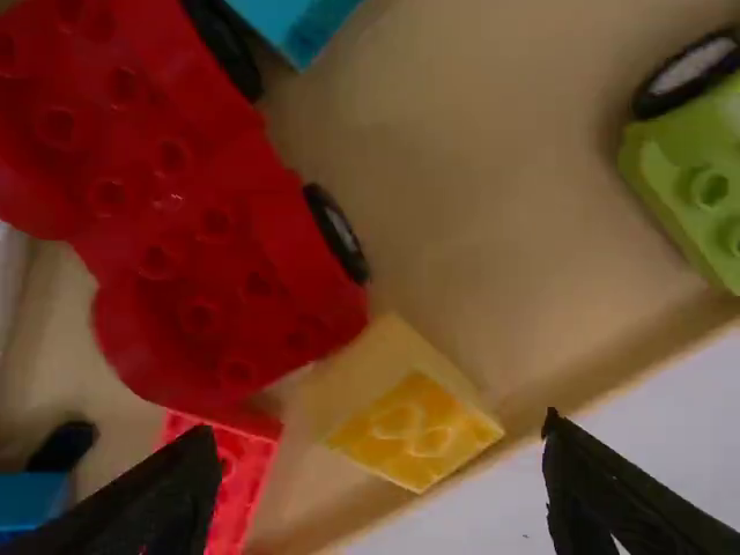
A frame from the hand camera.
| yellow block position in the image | column 404, row 423 |
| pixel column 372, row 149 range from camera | 11.7 cm |
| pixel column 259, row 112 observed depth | 11.3 cm |
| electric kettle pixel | Not in this picture |
